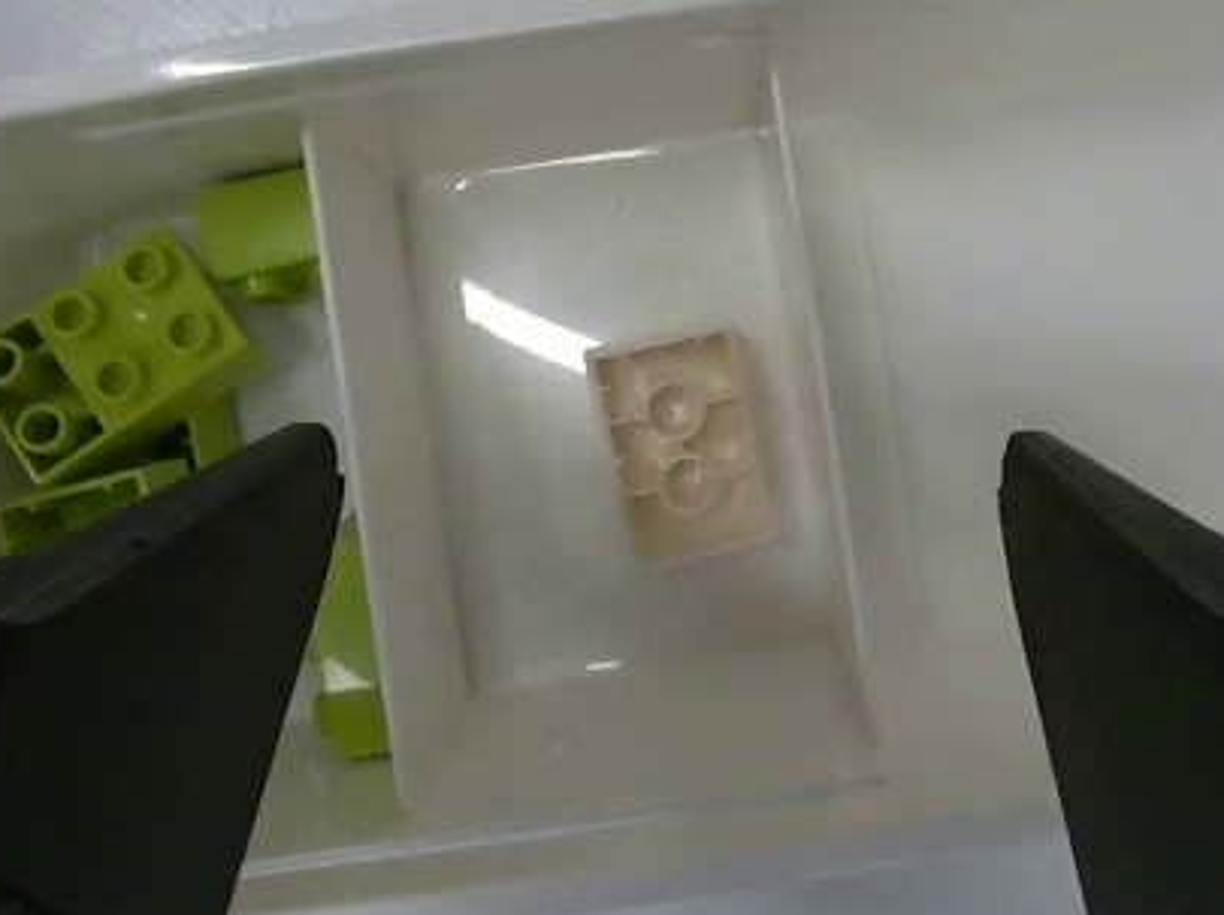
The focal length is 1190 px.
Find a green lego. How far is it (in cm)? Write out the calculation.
Position in the image: (134, 345)
Opposite edges: (4, 434), (216, 294)
Span in the image = √((216 - 4)² + (434 - 294)²) = 254 px
Real span ≈ 4.8 cm
Distance = focal length × real span / span in the image = 1190 × 4.8 / 254 = 22.5 cm
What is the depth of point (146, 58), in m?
0.187
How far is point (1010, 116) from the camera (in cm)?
28.0
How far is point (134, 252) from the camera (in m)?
0.232
